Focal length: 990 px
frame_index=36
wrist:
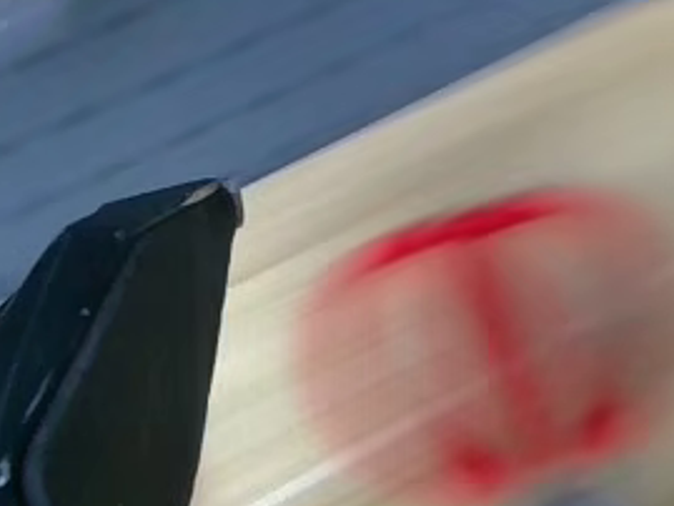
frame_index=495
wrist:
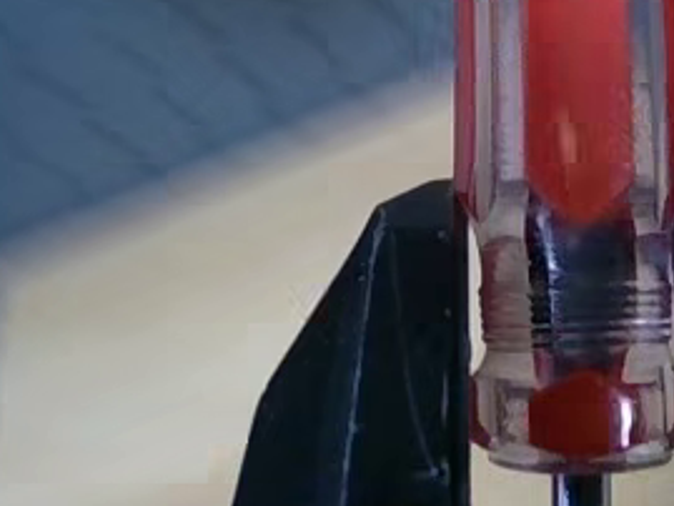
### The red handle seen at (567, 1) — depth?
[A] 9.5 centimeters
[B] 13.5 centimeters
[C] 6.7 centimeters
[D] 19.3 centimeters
A

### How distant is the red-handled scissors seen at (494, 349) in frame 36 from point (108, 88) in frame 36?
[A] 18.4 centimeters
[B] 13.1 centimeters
B

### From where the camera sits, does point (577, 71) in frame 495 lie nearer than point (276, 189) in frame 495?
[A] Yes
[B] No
A

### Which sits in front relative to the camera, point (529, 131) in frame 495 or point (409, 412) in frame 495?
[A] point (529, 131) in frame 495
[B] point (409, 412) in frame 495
B

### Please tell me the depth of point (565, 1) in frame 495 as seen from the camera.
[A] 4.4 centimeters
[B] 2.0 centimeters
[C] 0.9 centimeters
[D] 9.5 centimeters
D

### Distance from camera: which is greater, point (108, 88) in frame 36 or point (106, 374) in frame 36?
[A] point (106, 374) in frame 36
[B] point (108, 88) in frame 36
B

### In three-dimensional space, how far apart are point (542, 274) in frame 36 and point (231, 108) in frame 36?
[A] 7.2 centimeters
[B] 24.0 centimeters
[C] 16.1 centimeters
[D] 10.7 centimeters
D

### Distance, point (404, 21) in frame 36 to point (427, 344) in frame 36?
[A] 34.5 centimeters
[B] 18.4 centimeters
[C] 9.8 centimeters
C

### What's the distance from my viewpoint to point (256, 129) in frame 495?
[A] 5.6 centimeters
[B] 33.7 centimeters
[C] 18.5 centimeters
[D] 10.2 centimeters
B

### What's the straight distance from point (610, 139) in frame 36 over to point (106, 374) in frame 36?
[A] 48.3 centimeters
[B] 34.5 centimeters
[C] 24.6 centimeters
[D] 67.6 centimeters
C

